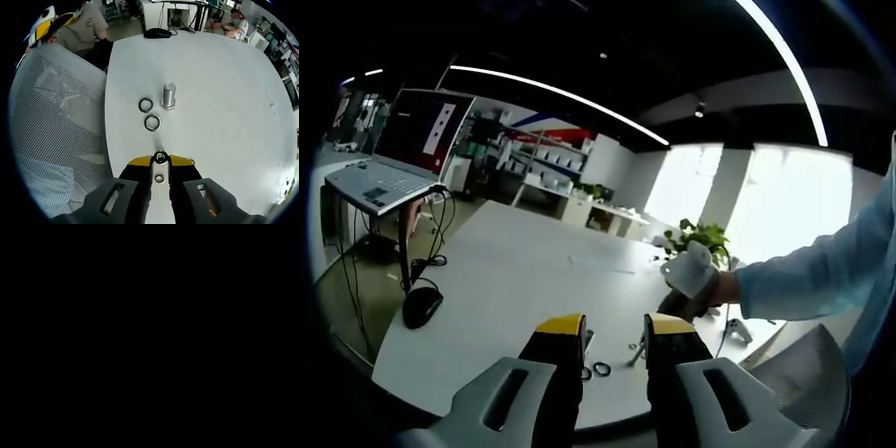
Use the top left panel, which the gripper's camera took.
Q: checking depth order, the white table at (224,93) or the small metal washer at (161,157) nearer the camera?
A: The small metal washer is closer.
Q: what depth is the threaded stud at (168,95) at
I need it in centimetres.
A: It's 16.5 cm away.
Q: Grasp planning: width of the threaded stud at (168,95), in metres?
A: Around 0.019 m, I'd say.
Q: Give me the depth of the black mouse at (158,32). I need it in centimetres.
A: Maybe 28.7 cm.
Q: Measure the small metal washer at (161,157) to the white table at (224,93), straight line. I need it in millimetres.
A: They're about 230 mm apart.
